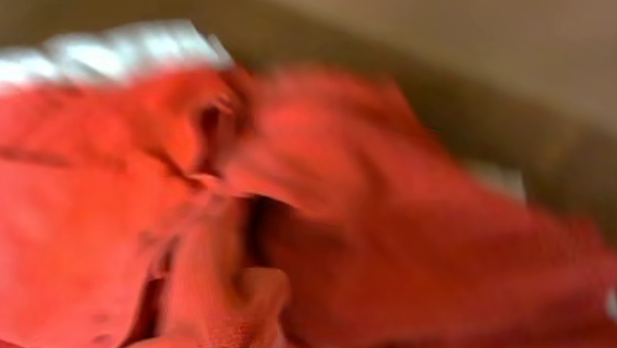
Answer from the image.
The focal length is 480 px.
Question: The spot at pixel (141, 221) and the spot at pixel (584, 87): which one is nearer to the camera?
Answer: The spot at pixel (141, 221).

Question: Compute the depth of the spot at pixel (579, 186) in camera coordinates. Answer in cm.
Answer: 21.5 cm.

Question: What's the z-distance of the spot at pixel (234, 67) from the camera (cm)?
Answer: 26.3 cm.

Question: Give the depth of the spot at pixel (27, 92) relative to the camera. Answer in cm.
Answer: 27.4 cm.

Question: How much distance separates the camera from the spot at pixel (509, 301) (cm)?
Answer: 16.8 cm.

